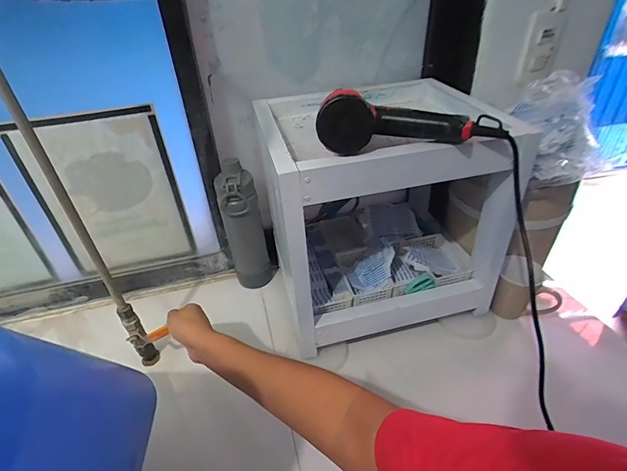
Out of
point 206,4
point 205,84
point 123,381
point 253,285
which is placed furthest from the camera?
point 253,285

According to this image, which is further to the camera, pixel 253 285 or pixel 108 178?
pixel 253 285

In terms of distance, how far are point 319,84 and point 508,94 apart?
0.342 metres

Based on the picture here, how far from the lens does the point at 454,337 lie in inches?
26.32

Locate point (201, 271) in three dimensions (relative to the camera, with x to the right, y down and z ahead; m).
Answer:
(-0.241, 0.077, 0.810)

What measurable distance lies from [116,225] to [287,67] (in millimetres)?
433

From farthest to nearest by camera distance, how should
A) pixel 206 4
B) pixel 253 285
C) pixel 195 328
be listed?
pixel 253 285 → pixel 206 4 → pixel 195 328

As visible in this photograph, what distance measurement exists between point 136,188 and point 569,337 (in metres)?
0.811

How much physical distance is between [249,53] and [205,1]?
0.100 meters

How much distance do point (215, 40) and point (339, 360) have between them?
0.577m

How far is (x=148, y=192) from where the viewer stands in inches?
27.50

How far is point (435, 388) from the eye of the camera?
61.7cm

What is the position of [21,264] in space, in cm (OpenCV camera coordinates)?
(-54.2, 5.4, 70.3)

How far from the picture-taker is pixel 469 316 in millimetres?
698

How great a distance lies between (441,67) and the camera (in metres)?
0.763

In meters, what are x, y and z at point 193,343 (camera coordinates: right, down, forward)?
(-0.156, 0.141, 0.491)

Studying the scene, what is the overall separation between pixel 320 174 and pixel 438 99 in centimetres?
37.1

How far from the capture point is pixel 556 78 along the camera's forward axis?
2.098ft

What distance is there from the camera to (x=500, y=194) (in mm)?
566

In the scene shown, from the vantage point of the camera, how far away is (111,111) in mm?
603

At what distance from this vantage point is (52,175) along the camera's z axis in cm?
46.2

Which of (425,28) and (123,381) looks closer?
(123,381)

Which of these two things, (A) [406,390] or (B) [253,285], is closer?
(A) [406,390]
